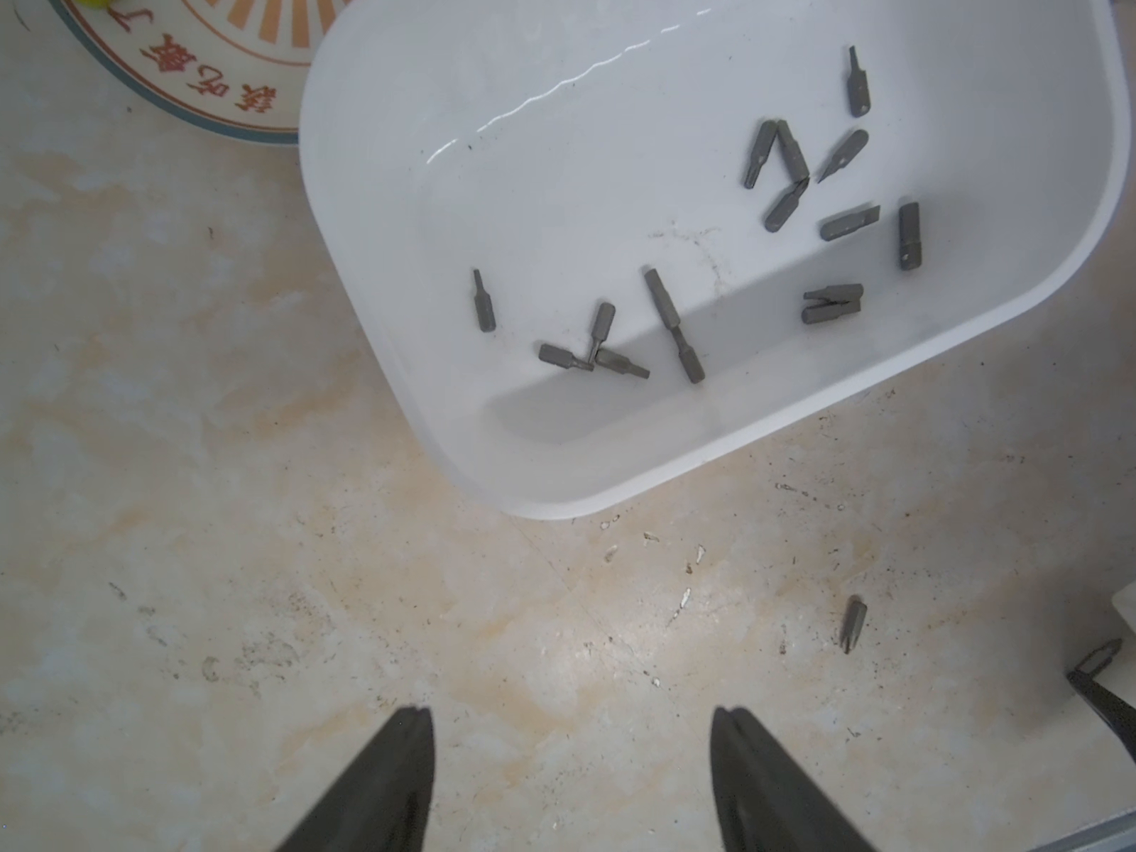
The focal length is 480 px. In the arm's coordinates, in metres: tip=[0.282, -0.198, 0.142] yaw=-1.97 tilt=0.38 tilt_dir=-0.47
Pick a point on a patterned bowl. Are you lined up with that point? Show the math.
Patterned bowl: at (212, 57)
Spot straight below the gripper: (543, 527)
Error right in the image ≈ -0.133 m
Error up in the image ≈ 0.184 m
Image right, in the arm's axes = (cos(yaw), sin(yaw)) = (cos(-1.97), sin(-1.97)) = (-0.389, -0.921)
Image up, in the arm's axes = (-sin(yaw), cos(yaw)) = (0.921, -0.389)
Move = error right × image right + error up × image up = -0.133 × (-0.389, -0.921) + 0.184 × (0.921, -0.389) = (0.221, 0.051) m
Target = tip + move = (0.282, -0.198) + (0.221, 0.051) = (0.503, -0.147) m
Length of the move = √(0.221² + 0.051²) = 0.227 m
Lined up (within 0.02 m)? 0.227 ≥ 0.02, so no
